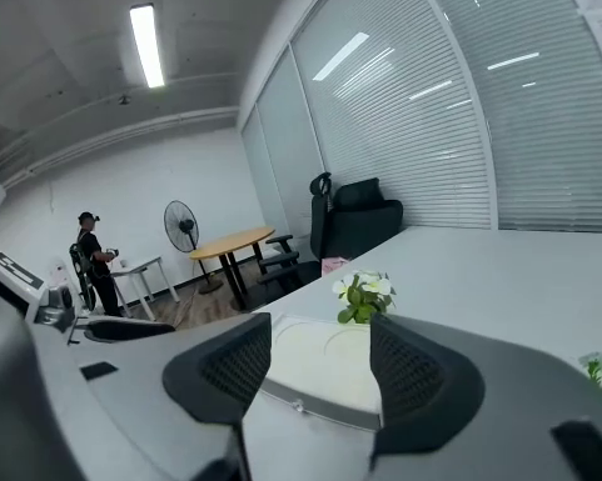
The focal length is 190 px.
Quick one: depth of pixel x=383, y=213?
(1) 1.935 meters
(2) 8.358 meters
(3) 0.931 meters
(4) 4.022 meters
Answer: 3
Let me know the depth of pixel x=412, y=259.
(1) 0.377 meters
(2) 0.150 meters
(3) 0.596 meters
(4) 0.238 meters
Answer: 3
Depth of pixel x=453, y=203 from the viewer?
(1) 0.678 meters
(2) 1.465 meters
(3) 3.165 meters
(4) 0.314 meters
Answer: 1
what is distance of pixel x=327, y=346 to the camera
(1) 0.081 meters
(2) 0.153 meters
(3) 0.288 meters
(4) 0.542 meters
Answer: 3
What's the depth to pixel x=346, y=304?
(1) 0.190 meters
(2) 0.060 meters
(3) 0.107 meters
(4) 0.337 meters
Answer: 4
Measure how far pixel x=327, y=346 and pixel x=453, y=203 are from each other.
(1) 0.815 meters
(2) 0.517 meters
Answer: 1
